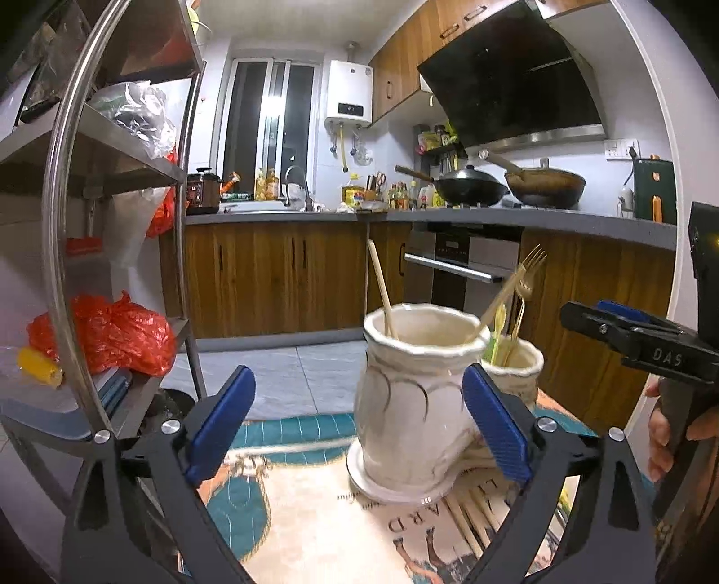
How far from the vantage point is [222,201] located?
5.890 feet

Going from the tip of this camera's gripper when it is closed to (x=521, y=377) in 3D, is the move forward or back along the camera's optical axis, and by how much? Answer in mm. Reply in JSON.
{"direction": "forward", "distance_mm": 48}

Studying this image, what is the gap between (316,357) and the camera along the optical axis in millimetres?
1517

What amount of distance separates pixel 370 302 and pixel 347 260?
27.9cm

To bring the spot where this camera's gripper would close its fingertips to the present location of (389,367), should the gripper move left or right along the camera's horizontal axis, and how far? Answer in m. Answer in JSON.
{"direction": "right", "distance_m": 0.020}

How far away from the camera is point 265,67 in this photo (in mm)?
1654

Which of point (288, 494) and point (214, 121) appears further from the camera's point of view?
point (214, 121)

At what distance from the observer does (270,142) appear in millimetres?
1876

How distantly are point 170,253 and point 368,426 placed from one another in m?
1.509

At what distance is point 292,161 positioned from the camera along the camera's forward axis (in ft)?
6.476

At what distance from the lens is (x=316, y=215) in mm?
1452

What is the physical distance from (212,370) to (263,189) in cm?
132.4

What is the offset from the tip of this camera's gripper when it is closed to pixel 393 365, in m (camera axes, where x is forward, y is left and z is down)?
(0.025, -0.022, 0.006)

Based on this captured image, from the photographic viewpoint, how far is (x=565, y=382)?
482 millimetres

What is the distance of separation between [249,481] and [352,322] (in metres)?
1.521

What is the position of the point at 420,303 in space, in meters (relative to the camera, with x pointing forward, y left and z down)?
(1.108, -0.263, 0.036)

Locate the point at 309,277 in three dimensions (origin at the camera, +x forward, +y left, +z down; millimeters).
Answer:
(1547, 263, -97)

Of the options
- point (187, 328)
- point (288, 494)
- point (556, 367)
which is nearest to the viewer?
point (288, 494)

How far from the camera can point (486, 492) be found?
7.19 inches

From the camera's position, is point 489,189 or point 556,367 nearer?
point 556,367

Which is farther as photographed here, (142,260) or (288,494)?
(142,260)

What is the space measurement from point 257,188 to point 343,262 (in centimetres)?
93.5

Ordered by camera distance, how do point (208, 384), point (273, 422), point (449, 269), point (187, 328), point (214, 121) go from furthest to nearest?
point (214, 121) > point (208, 384) > point (449, 269) > point (187, 328) > point (273, 422)

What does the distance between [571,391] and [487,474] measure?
0.448 meters

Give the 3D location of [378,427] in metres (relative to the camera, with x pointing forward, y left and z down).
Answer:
(0.162, -0.014, 0.085)

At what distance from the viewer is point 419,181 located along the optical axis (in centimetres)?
177.8

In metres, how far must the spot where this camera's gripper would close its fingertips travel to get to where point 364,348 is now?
1.541
